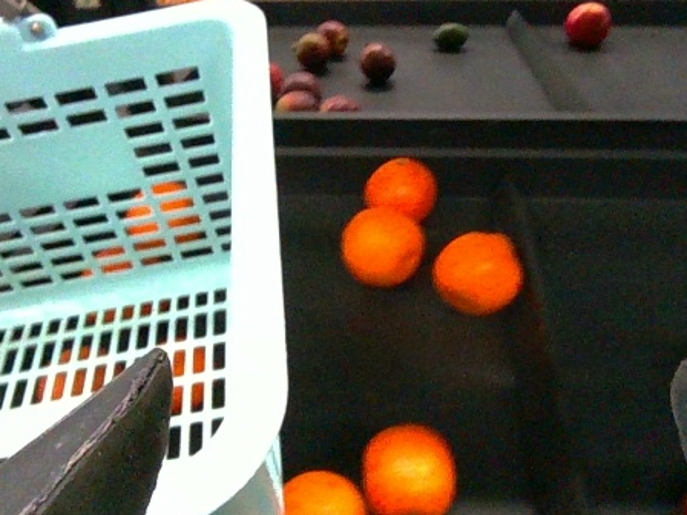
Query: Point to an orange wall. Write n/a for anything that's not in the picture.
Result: n/a
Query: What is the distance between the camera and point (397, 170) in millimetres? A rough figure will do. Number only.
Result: 700
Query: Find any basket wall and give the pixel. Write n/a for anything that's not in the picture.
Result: (82, 170)
